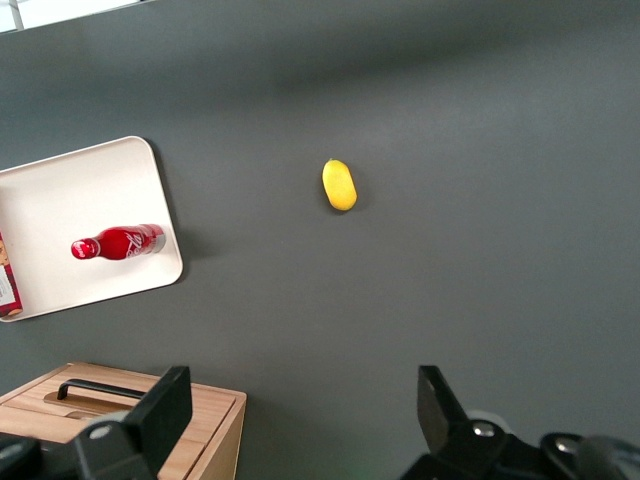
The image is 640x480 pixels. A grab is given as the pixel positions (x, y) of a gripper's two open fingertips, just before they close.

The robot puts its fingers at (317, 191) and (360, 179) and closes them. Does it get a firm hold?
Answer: Yes

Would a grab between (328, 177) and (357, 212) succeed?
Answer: No

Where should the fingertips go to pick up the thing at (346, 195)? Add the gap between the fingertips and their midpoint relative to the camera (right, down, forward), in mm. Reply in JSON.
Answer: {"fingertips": [[320, 192], [357, 179]], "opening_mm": 65, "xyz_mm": [24, -90, 636]}

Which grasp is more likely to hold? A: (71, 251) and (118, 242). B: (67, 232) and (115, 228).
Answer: A

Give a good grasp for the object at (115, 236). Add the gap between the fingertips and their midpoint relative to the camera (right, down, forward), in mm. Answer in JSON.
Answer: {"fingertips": [[89, 230], [105, 262]], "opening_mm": 48, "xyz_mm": [-308, 9, 519]}

